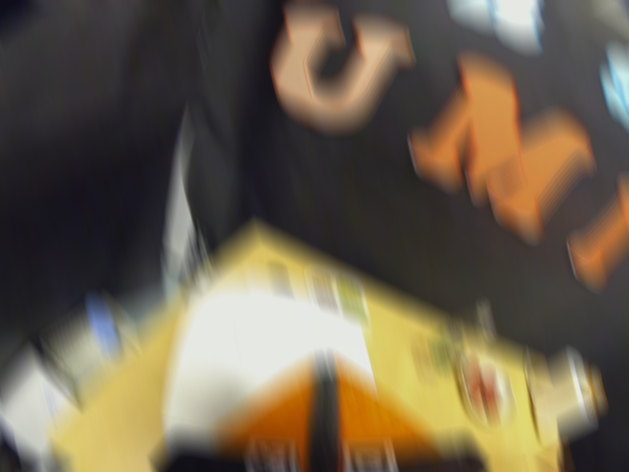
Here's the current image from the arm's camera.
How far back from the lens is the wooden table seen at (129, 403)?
31.5 cm
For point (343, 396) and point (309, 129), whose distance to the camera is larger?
point (309, 129)
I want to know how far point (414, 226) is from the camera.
68.0 cm
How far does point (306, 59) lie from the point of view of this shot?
61.0 cm
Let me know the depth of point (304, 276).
74.5 cm
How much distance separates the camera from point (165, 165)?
84.2 cm
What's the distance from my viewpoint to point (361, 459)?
5.7 cm
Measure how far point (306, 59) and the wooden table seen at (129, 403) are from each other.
91.0 cm
